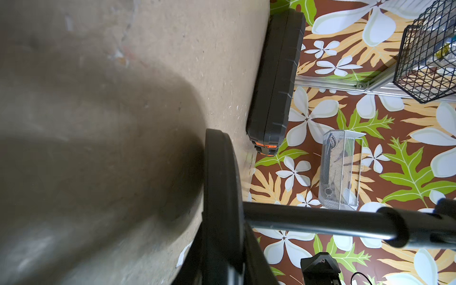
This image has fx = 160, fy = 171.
Is the pole at 321,219 further left than the gripper is? Write 1 for yes and 0 for no. 0
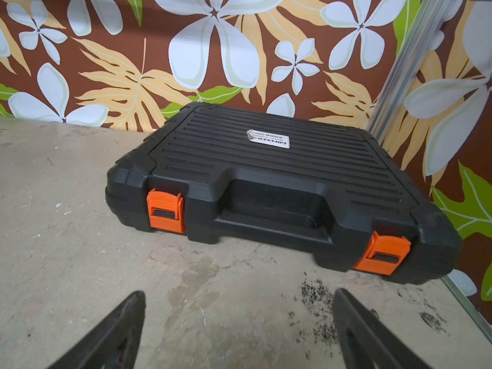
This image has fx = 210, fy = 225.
Is the closed black tool case at 279,191 further left than the gripper is? Write 1 for yes and 0 for no. 0
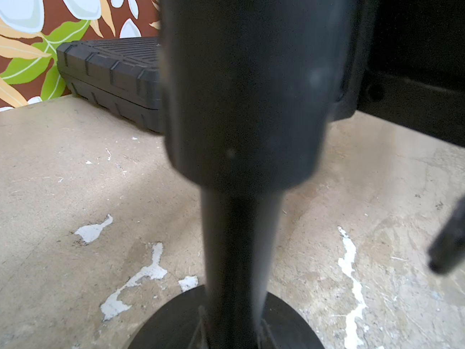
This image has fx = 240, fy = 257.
Is the black case at 112,76 further left than the gripper is? Write 1 for yes and 0 for no. 1
